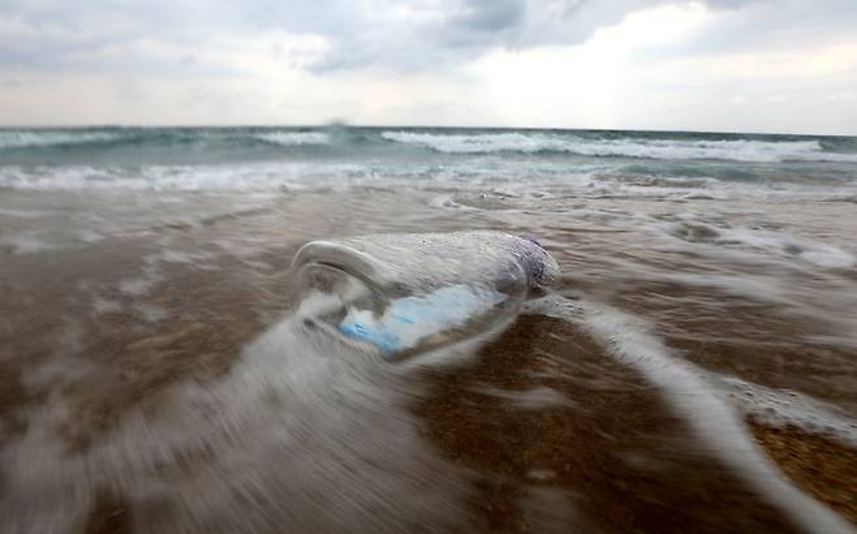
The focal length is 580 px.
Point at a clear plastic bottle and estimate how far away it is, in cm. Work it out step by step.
Pixel: (417, 287)
Opposite edges: (297, 295), (558, 274)
Apparent span = √((558 - 297)² + (295 - 274)²) = 262 px
Actual span ≈ 17.0 cm
Distance = focal length · actual span / apparent span = 580 · 17.0 / 262 = 37.6 cm
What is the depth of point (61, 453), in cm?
29.9
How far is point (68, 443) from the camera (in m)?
0.30
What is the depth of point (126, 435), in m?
0.30
